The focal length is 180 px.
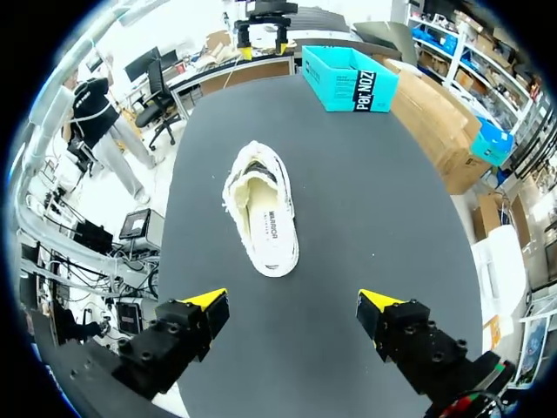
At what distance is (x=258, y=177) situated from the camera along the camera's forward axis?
23.1 cm

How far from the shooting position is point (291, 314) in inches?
10.31

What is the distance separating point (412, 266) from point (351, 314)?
0.485ft

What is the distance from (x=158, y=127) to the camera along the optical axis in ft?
5.67

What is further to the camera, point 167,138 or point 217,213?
point 167,138

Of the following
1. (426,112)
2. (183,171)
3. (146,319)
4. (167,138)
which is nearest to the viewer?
(183,171)

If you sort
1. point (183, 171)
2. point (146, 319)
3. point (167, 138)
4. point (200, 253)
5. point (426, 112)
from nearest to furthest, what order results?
point (200, 253)
point (183, 171)
point (426, 112)
point (146, 319)
point (167, 138)

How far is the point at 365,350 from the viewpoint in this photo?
0.23 metres

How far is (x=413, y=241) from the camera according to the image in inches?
11.66

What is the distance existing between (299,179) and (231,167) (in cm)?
15.9

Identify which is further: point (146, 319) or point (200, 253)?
point (146, 319)

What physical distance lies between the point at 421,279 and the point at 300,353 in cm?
25.2

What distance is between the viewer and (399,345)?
0.156ft

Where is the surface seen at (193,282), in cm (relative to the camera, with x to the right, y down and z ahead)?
(-17.6, 11.1, 28.8)

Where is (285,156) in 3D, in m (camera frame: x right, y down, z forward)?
(-0.010, -0.147, 0.393)

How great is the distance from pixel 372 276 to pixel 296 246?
0.457ft

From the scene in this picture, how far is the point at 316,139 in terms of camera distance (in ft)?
1.35

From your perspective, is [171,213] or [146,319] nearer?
[171,213]

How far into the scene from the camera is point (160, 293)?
10.97 inches

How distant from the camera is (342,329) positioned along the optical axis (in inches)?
9.68

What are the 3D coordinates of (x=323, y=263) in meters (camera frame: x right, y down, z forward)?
(0.055, 0.068, 0.293)

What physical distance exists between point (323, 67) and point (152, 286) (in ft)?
4.57

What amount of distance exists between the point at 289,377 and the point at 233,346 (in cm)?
10.5
